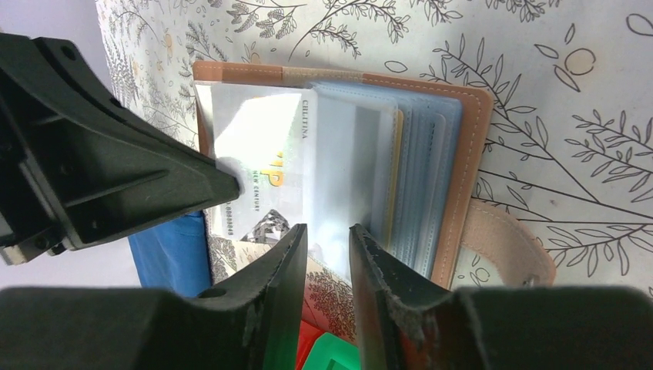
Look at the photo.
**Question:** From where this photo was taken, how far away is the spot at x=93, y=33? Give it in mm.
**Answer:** 462 mm

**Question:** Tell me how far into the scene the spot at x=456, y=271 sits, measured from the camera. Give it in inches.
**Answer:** 5.7 in

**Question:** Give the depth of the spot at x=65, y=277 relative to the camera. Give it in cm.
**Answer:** 59.0 cm

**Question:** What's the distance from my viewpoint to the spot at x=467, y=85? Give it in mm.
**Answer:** 121 mm

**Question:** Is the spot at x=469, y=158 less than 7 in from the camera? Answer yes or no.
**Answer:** Yes

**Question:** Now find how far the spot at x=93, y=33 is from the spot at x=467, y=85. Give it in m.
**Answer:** 0.543 m

